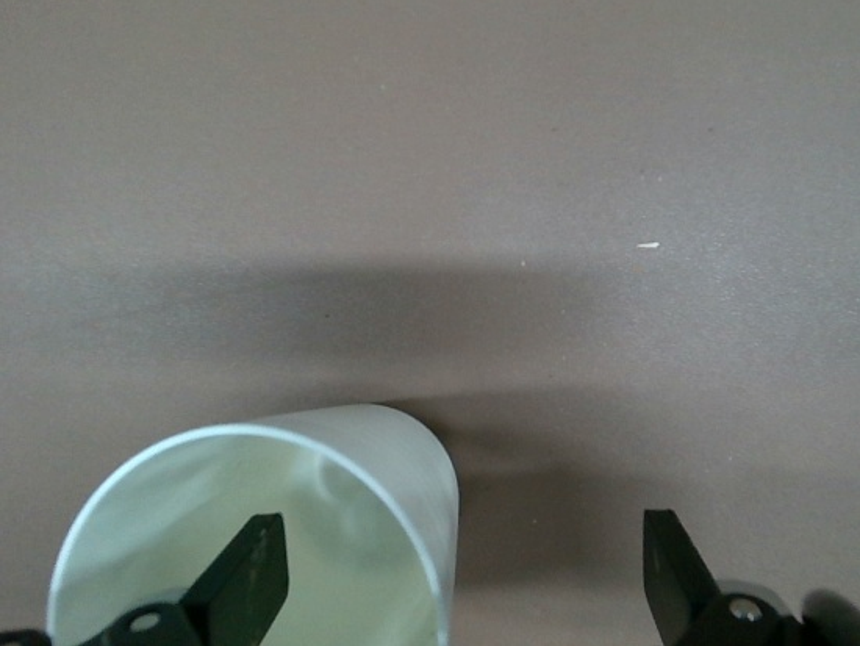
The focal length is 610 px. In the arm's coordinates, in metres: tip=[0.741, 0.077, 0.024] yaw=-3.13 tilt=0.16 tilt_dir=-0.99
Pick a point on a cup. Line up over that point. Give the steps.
Cup: at (397, 554)
Where the gripper would land: (464, 520)
Error right in the image ≈ -0.025 m
Error up in the image ≈ -0.021 m
Image right, in the arm's axes = (cos(yaw), sin(yaw)) = (cos(-3.13), sin(-3.13)) = (-1.000, -0.012)
Image up, in the arm's axes = (-sin(yaw), cos(yaw)) = (0.012, -1.000)
Move = error right · image right + error up · image up = -0.025 · (-1.000, -0.012) + (-0.021) · (0.012, -1.000) = (0.025, 0.021) m
Target = tip + move = (0.741, 0.077) + (0.025, 0.021) = (0.766, 0.098) m
Length of the move = √(0.025² + 0.021²) = 0.033 m
Lined up before moving (within 0.02 m)? 0.033 ≥ 0.02, so no
